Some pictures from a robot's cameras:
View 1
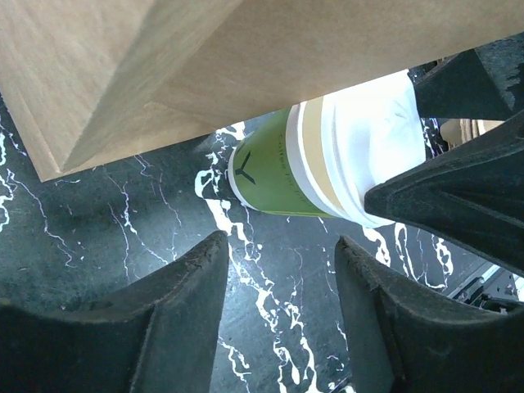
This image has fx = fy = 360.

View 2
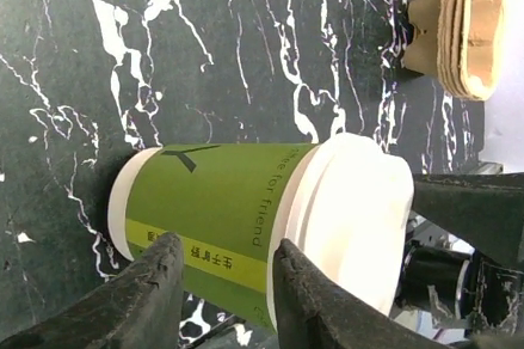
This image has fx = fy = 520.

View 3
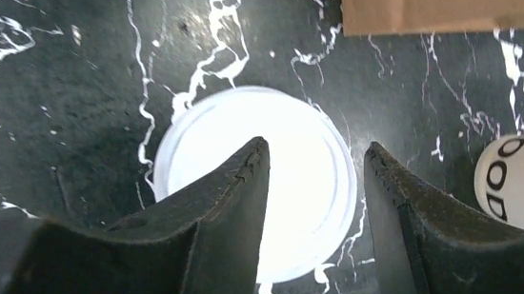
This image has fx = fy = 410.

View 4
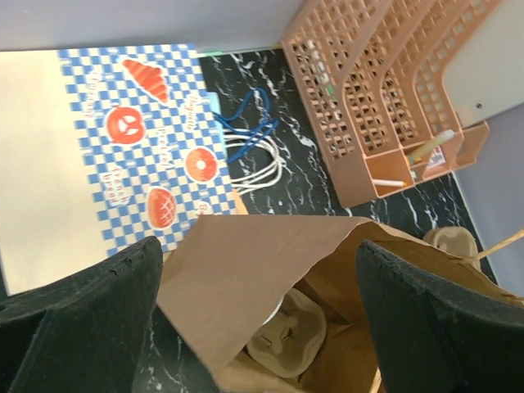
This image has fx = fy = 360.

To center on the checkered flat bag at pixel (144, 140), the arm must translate left.
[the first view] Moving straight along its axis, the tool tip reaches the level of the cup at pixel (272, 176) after 7 centimetres.
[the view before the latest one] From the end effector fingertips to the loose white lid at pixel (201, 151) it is 7 centimetres.
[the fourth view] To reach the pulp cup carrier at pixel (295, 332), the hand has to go right.
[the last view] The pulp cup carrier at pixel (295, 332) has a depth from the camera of 49 centimetres.
